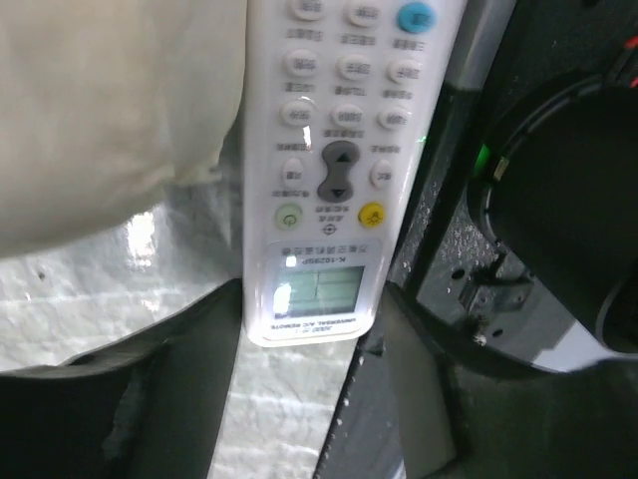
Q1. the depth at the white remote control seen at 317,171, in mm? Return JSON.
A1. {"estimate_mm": 103}

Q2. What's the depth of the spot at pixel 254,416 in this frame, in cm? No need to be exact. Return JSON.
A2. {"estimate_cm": 21}

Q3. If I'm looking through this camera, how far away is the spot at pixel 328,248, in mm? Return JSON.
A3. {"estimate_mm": 119}

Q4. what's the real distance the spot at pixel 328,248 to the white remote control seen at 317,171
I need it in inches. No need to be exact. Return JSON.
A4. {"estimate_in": 1}

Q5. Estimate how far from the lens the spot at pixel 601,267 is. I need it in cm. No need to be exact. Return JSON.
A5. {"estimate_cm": 9}

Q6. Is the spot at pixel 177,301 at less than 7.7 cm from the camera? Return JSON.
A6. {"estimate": false}

